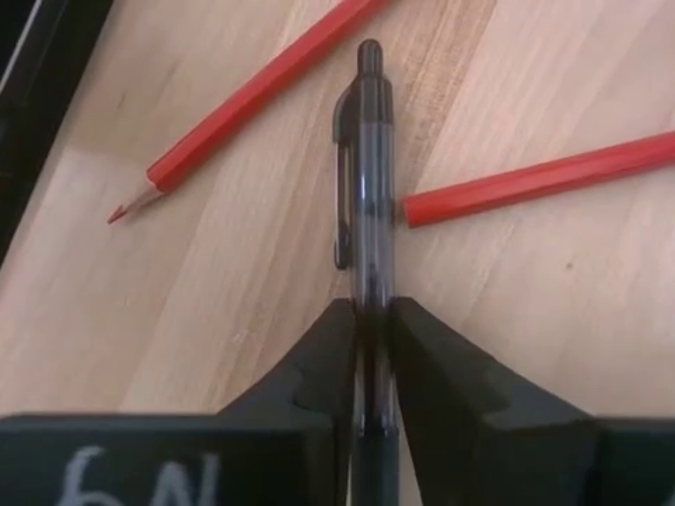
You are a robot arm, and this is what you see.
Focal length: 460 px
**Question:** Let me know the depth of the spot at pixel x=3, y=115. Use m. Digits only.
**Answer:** 0.106

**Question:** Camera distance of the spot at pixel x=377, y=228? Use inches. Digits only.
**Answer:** 3.7

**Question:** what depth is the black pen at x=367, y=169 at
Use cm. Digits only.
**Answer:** 9.5

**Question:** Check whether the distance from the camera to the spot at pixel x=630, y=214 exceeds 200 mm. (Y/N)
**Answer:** N

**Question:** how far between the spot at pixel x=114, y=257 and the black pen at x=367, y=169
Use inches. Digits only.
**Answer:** 2.6

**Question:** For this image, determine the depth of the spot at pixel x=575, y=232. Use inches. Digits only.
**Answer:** 3.7

